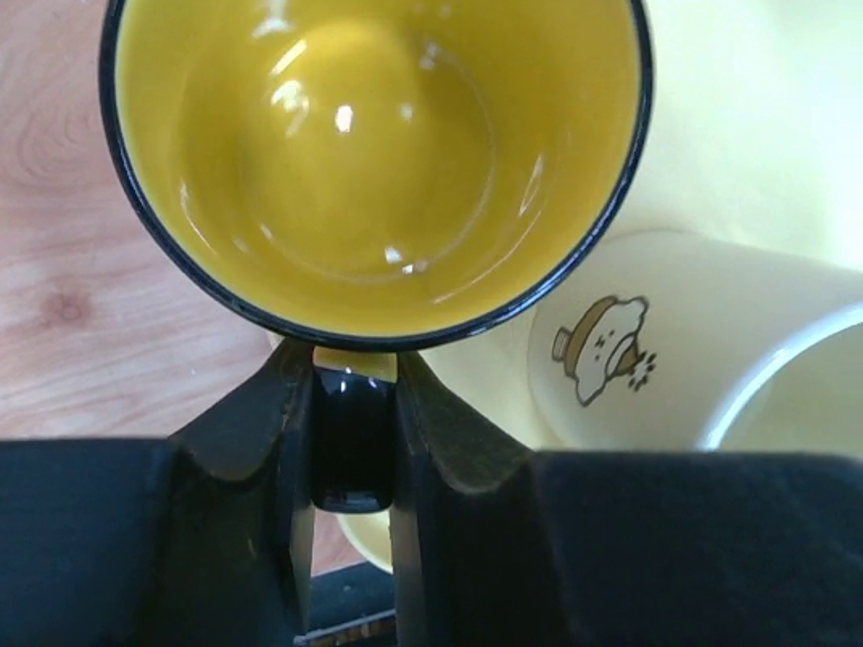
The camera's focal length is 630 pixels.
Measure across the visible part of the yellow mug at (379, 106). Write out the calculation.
Real size ≈ 8.4 cm
Edge pixels: (116, 106), (636, 106)
Size in the image = 636 - 116 = 520 px
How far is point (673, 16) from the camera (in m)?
0.18
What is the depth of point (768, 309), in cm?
11.6
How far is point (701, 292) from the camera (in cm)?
13.7
